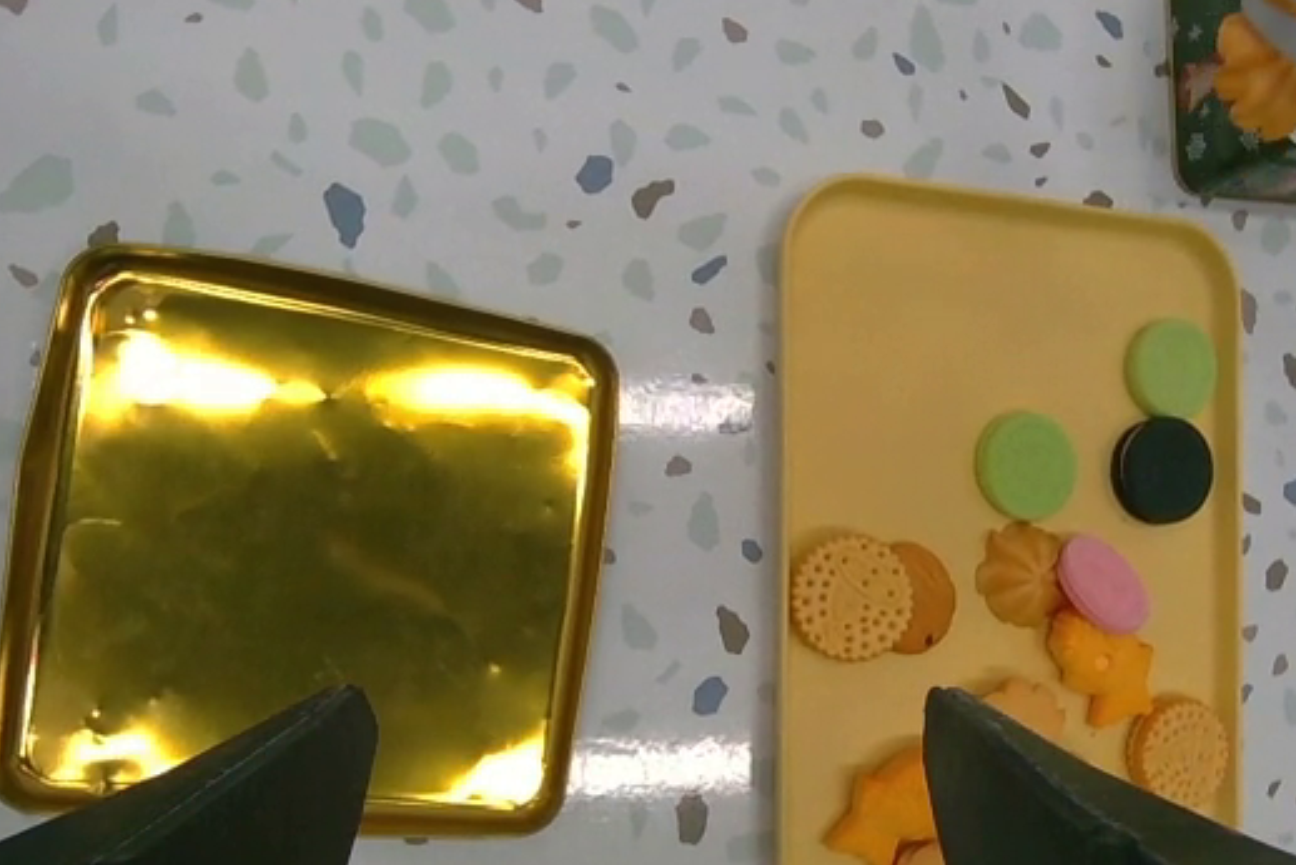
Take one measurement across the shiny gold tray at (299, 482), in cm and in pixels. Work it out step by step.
Real size ≈ 18.1 cm
Edges: (15, 518), (594, 588)
Size in the image = √((594 − 15)² + (588 − 518)²) = 583 px
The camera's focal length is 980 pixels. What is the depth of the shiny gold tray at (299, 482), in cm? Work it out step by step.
Distance from the camera = focal length × real size ÷ size in the image = 980 × 18.1 ÷ 583 = 30.4 cm
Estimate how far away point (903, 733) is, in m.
0.39
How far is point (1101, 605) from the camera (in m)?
0.39
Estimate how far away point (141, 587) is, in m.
0.31
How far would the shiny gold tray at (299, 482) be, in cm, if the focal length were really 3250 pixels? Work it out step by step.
Distance from the camera = focal length × real size ÷ size in the image = 3250 × 18.1 ÷ 583 = 100.9 cm
